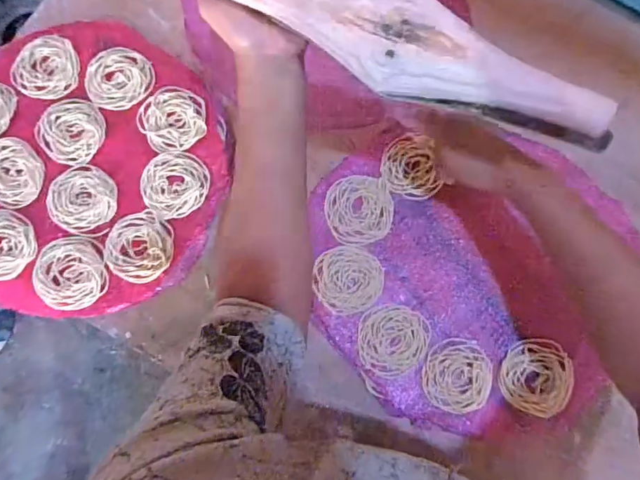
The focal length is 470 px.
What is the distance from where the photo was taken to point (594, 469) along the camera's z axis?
1.635ft

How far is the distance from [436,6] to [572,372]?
0.40 meters

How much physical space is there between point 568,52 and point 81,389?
148.6cm

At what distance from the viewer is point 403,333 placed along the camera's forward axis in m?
0.51

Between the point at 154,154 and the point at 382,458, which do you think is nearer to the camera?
the point at 382,458

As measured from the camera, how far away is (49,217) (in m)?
0.52

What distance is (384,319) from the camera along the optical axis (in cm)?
51.3

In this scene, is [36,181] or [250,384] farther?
[36,181]

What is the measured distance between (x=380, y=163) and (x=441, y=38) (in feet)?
0.75

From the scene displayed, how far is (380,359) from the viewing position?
19.95 inches

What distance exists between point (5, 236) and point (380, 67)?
440 millimetres

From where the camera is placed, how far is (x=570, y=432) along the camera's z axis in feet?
1.64

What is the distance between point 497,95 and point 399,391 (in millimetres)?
321

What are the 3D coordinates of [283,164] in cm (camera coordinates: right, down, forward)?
(-3.2, -6.5, 40.3)

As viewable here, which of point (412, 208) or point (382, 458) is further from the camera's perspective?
point (412, 208)

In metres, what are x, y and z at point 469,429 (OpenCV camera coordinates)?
(0.157, 0.200, 0.497)

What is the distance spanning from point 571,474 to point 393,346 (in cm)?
22.7

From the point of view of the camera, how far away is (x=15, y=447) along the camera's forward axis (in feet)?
4.54

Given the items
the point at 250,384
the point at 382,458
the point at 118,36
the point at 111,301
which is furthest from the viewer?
the point at 118,36

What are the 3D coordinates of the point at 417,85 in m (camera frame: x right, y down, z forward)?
(0.069, -0.109, 0.332)

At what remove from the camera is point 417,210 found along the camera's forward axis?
531 millimetres

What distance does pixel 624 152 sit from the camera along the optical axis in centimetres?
54.7

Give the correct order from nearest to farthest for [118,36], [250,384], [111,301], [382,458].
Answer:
[250,384] < [382,458] < [111,301] < [118,36]
